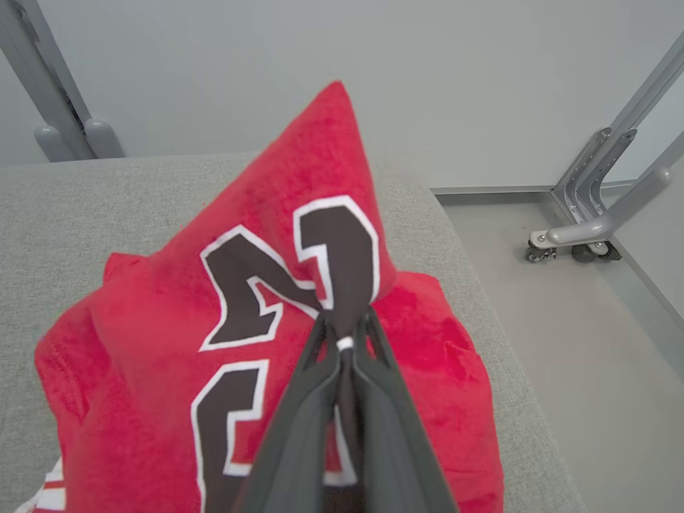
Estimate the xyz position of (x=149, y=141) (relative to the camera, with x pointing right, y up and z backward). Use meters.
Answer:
(-0.332, 0.199, -0.603)

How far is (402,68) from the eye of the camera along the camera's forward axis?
58.7cm

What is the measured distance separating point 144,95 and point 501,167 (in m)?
0.749

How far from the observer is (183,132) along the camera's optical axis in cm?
60.4

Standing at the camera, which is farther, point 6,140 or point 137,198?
point 6,140

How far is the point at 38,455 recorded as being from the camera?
0.174 metres

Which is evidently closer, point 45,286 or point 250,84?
point 45,286

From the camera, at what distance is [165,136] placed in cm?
60.2

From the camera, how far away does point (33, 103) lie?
1.633 feet

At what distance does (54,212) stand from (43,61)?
1.215 ft

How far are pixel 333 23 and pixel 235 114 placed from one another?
0.703 feet

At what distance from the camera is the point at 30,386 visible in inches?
7.50

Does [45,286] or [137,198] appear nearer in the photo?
[45,286]

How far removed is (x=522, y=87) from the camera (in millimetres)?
650

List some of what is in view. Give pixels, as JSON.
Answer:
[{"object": "garment", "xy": [157, 333]}]

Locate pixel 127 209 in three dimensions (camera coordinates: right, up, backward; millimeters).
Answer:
(-171, 38, -279)

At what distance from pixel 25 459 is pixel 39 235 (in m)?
0.154

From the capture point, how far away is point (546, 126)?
752mm
